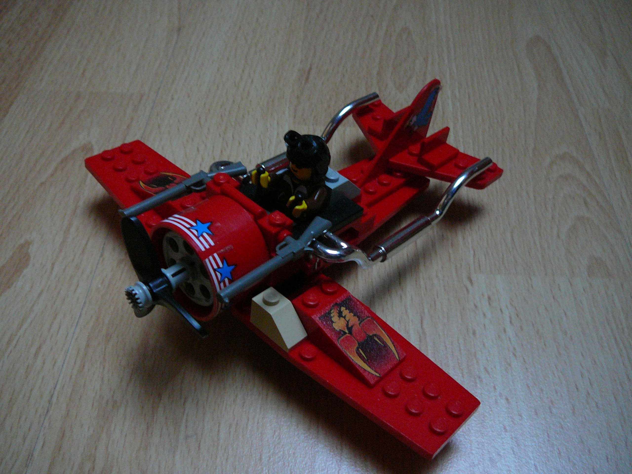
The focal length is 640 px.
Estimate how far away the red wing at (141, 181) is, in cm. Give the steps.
Edge pixels: (85, 159), (204, 197)
Actual size: about 4.4 cm
Size in pixels = sqrt((204 - 85)^2 + (197 - 159)^2) = 125 px
Distance from the camera = focal length * actual size / size in pixels = 640 * 4.4 / 125 = 22.5 cm
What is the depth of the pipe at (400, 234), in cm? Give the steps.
Edge pixels: (306, 249), (492, 161)
Actual size: about 6.9 cm
Size in pixels = sqrt((492 - 306)^2 + (249 - 161)^2) = 206 px
Distance from the camera = focal length * actual size / size in pixels = 640 * 6.9 / 206 = 21.4 cm
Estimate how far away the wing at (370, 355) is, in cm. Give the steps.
Edge pixels: (260, 293), (450, 439)
Actual size: about 6.9 cm
Size in pixels = sqrt((450 - 260)^2 + (439 - 293)^2) = 240 px
Distance from the camera = focal length * actual size / size in pixels = 640 * 6.9 / 240 = 18.4 cm
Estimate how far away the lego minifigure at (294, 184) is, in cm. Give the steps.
Edge pixels: (292, 130), (293, 217)
Actual size: about 2.7 cm
Size in pixels = sqrt((293 - 292)^2 + (217 - 130)^2) = 87 px
Distance from the camera = focal length * actual size / size in pixels = 640 * 2.7 / 87 = 19.9 cm
